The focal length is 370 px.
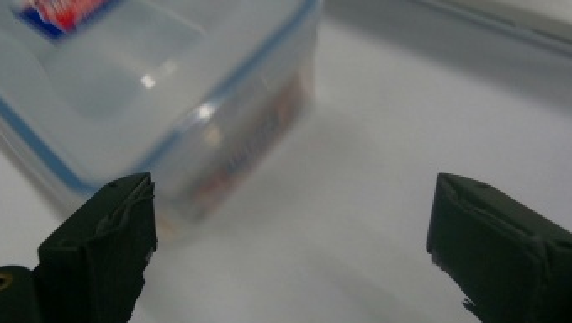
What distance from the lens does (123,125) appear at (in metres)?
0.12

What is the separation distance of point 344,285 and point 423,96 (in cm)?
11.0

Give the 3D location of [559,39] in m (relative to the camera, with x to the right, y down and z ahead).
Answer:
(0.148, -0.066, 0.211)

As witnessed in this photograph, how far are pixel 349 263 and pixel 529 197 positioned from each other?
0.09m

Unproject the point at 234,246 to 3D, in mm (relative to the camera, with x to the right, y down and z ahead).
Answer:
(-25, 41, 172)

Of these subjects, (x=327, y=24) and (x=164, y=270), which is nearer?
(x=164, y=270)

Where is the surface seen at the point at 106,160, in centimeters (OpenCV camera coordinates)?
(-5.8, 0.0, 11.4)

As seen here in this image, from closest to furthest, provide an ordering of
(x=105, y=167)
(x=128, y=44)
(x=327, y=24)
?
(x=105, y=167) < (x=128, y=44) < (x=327, y=24)

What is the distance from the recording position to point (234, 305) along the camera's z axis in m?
0.16

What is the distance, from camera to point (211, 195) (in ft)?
0.61

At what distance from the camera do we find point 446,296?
15.4 cm

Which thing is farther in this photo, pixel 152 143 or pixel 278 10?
pixel 278 10

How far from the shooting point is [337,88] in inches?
8.33

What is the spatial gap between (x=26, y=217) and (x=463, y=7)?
10.99 inches

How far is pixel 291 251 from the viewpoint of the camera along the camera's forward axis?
16.9 cm

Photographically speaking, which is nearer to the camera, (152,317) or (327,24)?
(152,317)

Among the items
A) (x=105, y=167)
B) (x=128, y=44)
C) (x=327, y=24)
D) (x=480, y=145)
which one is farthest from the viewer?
(x=327, y=24)

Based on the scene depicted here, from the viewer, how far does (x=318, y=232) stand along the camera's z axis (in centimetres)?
17.2

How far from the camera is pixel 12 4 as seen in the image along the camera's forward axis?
16.1cm

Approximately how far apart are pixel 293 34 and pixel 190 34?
39 mm

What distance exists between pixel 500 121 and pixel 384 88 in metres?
0.06

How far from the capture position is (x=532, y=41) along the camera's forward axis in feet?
0.70

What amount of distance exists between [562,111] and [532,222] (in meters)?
0.15
